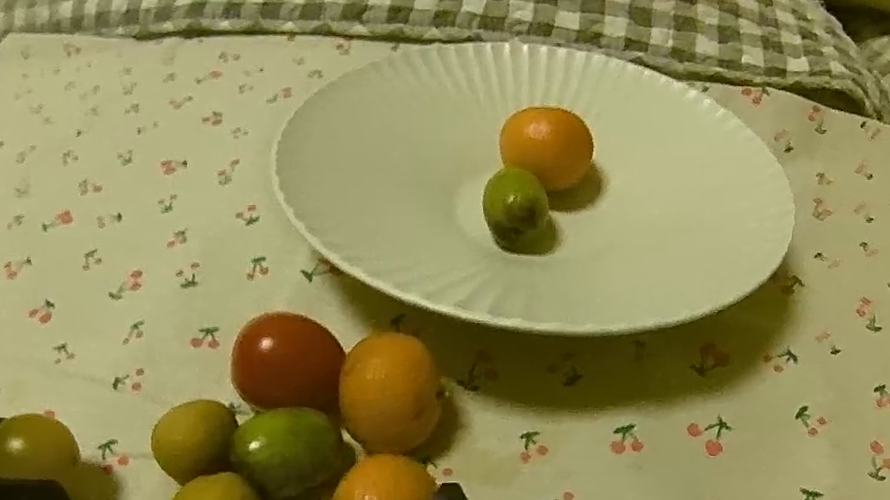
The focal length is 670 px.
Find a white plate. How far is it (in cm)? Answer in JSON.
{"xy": [386, 158], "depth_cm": 28.8}
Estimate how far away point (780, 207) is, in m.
0.225
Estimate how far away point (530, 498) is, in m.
0.193
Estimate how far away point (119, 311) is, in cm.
25.9
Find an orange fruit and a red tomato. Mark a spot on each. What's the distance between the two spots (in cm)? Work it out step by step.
Orange fruit: pixel (542, 138), depth: about 26.6 cm
Red tomato: pixel (286, 361), depth: about 20.3 cm
Difference across the image: about 13.2 cm
Depth difference = 26.6 - 20.3 = 6.3 cm
Straight-line distance = sqrt(difference across the image^2 + depth difference^2) = sqrt(13.2^2 + 6.3^2) = 14.6 cm
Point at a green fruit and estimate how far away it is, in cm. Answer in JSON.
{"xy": [192, 434], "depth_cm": 19.2}
